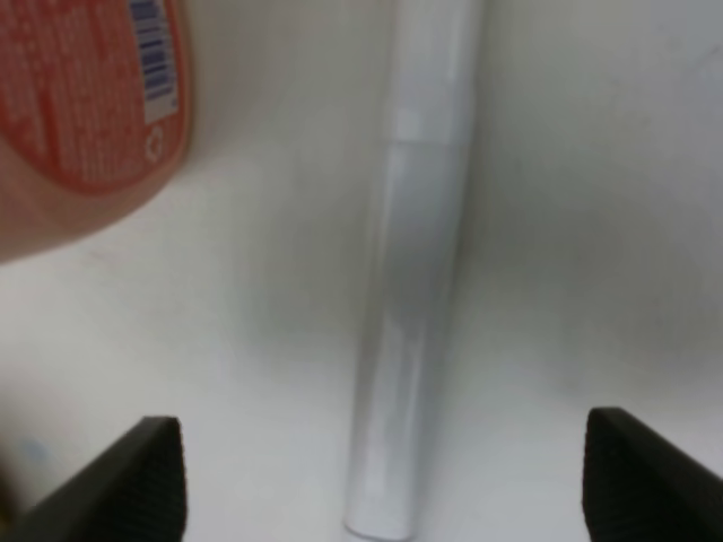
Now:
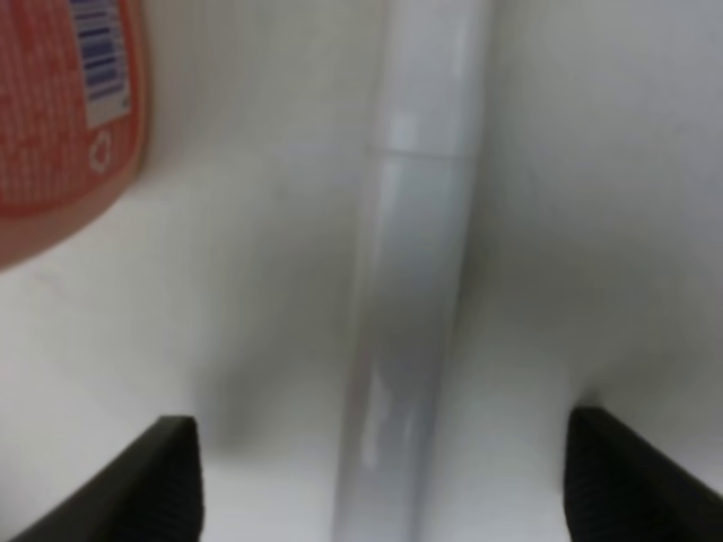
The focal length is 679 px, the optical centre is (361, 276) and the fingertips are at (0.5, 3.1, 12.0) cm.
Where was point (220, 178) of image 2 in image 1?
[252, 168]
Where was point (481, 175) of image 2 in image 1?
[473, 160]
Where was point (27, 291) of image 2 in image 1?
[84, 265]
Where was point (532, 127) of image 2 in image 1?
[516, 118]
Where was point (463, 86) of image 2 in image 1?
[457, 84]
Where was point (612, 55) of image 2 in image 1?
[585, 55]
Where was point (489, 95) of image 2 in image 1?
[479, 91]
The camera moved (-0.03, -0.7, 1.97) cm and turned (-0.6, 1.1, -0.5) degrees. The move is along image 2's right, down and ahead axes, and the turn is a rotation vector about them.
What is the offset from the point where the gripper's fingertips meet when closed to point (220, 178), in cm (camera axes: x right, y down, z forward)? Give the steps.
In image 1: (252, 168)
Lens distortion: small
Without the rotation = (252, 168) rotated by (0.6, -1.1, 0.5) degrees = (239, 159)
Parallax in x = 239 − 220 = 19 px
Pixels from centre = 239 − 361 = -122 px
Depth = (focal length × move right − pixels from centre × move ahead) ÷ parallax = (679 × (-0.03) − (-122) × 1.97) ÷ 19 = (-20.37 − (-240.34)) ÷ 19 = 219.97 ÷ 19 = 11.6 cm
Right of the camera = (x − centre x) × depth ÷ focal length = (220 − 361) × 11.6 ÷ 679 = -2.4 cm
Down from the camera = (y − centre y) × depth ÷ focal length = (178 − 276) × 11.6 ÷ 679 = -1.7 cm
From the fingertips = (right, down, depth) − fingertips = (-2.4, -1.7, 11.6) − (0.5, 3.1, 12.0) = (-2.9, -4.8, -0.4) cm
Is that point where the fingertips would close? no
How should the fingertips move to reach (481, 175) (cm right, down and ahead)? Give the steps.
In image 1: (473, 160)
Lens distortion: small
Without the rotation = (473, 160) rotated by (0.6, -1.1, 0.5) degrees = (461, 154)
Parallax in y = 154 − 175 = -21 px
Pixels from centre = 154 − 276 = -122 px
Depth = (focal length × move down − pixels from centre × move ahead) ÷ parallax = (679 × (-0.7) − (-122) × 1.97) ÷ (-21) = (-475.3 − (-240.34)) ÷ (-21) = -234.96 ÷ (-21) = 11.2 cm
Right of the camera = (x − centre x) × depth ÷ focal length = (481 − 361) × 11.2 ÷ 679 = 2.0 cm
Down from the camera = (y − centre y) × depth ÷ focal length = (175 − 276) × 11.2 ÷ 679 = -1.7 cm
From the fingertips = (right, down, depth) − fingertips = (2.0, -1.7, 11.2) − (0.5, 3.1, 12.0) = (1.5, -4.8, -0.8) cm
Is that point where the fingertips would close? no
